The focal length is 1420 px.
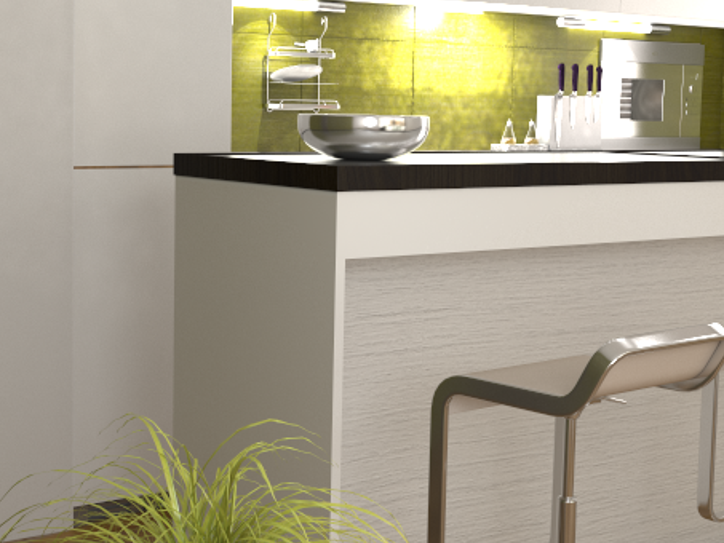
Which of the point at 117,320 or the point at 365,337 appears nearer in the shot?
the point at 365,337

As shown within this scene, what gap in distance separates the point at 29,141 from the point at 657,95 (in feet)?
10.5

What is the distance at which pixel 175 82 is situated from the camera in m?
4.20

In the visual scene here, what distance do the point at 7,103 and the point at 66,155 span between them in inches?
9.1

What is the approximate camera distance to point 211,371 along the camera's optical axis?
11.0ft

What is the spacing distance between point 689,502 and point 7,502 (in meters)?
1.94

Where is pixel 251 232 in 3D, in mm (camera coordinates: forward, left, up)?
(3184, 249, 88)

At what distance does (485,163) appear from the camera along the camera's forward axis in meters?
3.18

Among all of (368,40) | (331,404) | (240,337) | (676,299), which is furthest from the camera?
(368,40)

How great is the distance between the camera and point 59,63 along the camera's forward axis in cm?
396

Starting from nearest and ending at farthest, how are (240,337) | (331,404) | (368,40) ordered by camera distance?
(331,404), (240,337), (368,40)

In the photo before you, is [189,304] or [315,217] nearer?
[315,217]

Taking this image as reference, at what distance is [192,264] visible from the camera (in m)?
3.39

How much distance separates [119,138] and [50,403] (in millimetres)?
793

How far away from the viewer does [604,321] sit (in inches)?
149

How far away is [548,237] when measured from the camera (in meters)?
3.32

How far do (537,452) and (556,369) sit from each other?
2.85 feet

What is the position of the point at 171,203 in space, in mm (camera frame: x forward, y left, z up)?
(4238, 572, 204)

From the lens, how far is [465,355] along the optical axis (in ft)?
11.4

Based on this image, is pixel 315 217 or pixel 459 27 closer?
pixel 315 217

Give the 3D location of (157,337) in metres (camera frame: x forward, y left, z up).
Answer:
(4.26, 0.62, -0.20)

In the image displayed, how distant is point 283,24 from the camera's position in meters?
4.98

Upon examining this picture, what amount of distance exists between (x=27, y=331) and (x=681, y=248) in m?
1.84
